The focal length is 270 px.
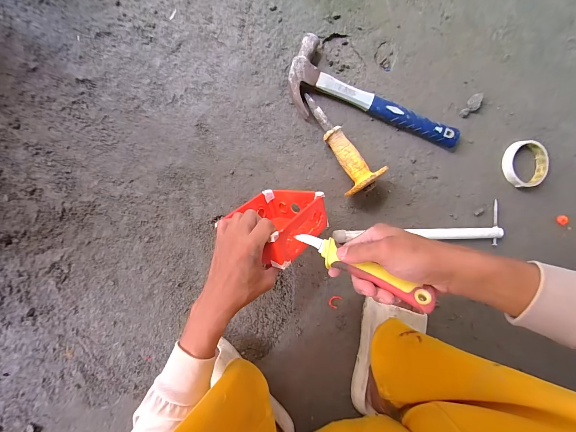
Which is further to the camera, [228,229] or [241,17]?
[241,17]

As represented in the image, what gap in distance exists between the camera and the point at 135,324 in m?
0.473

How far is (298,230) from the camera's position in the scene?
0.364 meters

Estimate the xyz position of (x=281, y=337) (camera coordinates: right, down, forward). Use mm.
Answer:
(-13, 230, 503)

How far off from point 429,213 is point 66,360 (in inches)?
28.15

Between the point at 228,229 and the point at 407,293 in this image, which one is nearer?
the point at 407,293

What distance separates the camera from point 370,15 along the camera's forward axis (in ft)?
1.617

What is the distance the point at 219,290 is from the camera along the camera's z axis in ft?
1.071

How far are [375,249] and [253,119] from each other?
33.5 centimetres

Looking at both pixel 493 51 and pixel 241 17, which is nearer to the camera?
pixel 241 17

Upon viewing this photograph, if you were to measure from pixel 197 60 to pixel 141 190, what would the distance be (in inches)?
9.68

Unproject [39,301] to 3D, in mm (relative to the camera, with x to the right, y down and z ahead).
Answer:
(-419, 144, 450)

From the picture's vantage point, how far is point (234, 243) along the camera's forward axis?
0.335m

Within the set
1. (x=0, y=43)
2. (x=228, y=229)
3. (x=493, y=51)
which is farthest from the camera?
(x=493, y=51)

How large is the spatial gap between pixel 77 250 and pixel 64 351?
178 millimetres

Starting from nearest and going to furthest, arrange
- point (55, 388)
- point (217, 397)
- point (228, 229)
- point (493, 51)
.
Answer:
point (217, 397), point (228, 229), point (55, 388), point (493, 51)

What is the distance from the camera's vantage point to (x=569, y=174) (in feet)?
1.831

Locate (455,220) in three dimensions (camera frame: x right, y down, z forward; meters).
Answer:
(0.335, 0.010, 0.534)

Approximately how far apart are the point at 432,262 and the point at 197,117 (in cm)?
42.8

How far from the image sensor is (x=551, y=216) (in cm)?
56.9

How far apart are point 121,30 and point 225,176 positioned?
28.6cm

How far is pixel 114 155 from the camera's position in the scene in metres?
0.461

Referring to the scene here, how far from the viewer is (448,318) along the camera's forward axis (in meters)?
0.549
